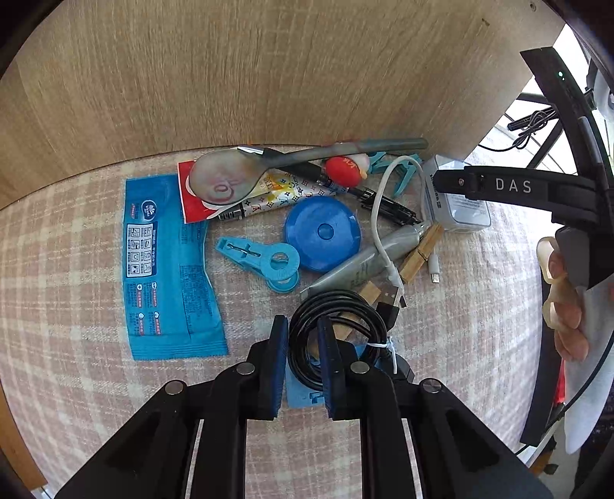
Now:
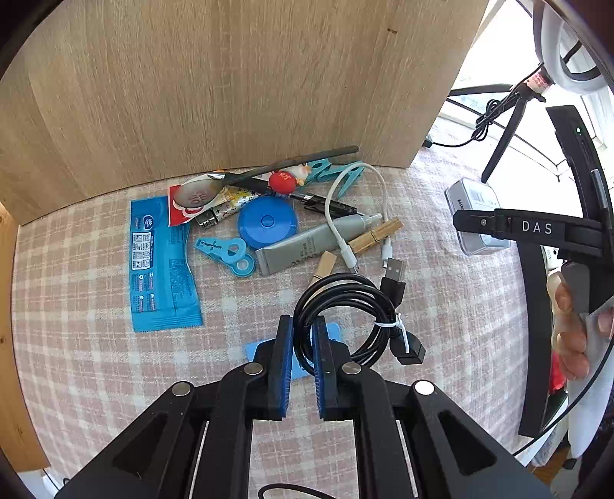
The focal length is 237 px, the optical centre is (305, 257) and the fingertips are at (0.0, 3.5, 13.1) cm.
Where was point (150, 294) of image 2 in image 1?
[154, 313]
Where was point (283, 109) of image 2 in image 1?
[350, 77]
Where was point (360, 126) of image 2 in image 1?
[428, 114]
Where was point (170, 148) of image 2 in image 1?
[185, 110]
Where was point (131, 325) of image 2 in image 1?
[128, 350]
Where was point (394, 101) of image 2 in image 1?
[467, 94]
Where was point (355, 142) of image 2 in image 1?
[417, 133]
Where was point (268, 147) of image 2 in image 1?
[317, 122]
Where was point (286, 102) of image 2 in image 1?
[356, 68]
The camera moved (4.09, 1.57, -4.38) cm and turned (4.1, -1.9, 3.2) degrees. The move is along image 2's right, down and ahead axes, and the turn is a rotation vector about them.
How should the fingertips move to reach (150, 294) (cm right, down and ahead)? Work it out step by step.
In image 1: (154, 313)
Lens distortion: noticeable, but triangulation still works here
Corrected for the turn = (154, 313) rotated by (-4.1, 1.9, -3.2) degrees = (166, 338)
Shift in y = 338 − 294 = 44 px
Pixels from centre = 338 − 257 = 81 px
Depth = (focal length × move down − pixels from centre × move ahead) / shift = (237 × 1.57 − 81 × (-4.38)) / 44 = (372.09 − (-354.78)) / 44 = 726.87 / 44 = 16.5 cm
Right of the camera ≈ -12.9 cm
Down from the camera ≈ 3.1 cm
From the fingertips = (right, down, depth) − fingertips = (-12.9, 3.1, 16.5) − (0.0, 3.5, 13.1) = (-12.9, -0.4, 3.4) cm
Between the fingers? no
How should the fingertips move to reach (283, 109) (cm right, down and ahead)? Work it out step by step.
In image 1: (350, 77)
Lens distortion: too large to triangulate
Estimated depth ≈ 15.9 cm
Right of the camera ≈ -1.7 cm
Down from the camera ≈ -11.6 cm
From the fingertips = (right, down, depth) − fingertips = (-1.7, -11.6, 15.9) − (0.0, 3.5, 13.1) = (-1.7, -15.1, 2.8) cm
Between the fingers? no
